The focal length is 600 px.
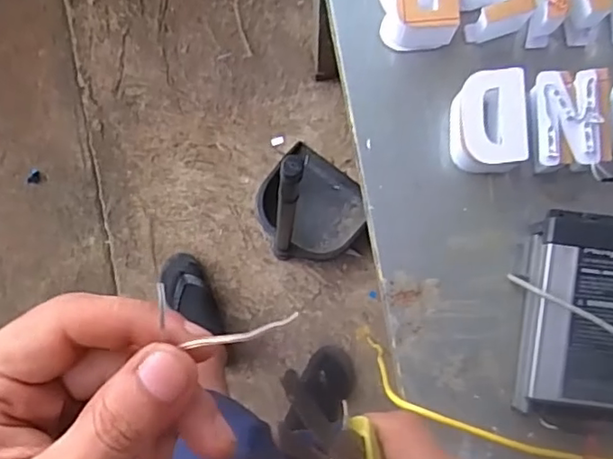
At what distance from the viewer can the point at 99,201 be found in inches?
55.06

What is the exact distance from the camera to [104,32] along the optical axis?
1447mm

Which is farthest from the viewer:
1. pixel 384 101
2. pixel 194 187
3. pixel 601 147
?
pixel 194 187

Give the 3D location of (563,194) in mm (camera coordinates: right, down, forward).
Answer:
(262, -33, 622)

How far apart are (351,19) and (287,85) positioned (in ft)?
2.659

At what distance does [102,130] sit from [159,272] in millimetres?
357

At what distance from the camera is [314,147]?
1398mm

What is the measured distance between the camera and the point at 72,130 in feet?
4.686

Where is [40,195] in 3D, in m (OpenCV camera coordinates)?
(-0.632, -0.075, 1.428)

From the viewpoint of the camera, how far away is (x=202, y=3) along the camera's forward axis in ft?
4.846

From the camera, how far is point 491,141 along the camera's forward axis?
561 millimetres

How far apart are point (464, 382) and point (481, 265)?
114 millimetres

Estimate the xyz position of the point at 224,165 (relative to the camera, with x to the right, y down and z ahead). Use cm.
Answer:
(-19.0, -14.3, 141.1)

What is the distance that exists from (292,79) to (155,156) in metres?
0.363

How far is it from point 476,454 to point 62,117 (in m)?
1.240

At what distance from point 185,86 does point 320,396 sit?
0.775 meters

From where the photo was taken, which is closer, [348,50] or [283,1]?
[348,50]

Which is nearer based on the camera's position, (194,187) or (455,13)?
(455,13)

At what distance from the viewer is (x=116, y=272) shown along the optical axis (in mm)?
1366

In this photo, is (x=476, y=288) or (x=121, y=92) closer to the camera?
(x=476, y=288)

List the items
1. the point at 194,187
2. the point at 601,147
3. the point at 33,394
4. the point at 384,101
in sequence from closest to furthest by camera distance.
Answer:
the point at 33,394, the point at 601,147, the point at 384,101, the point at 194,187

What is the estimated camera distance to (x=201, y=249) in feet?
4.536

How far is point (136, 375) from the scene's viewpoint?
0.170 metres
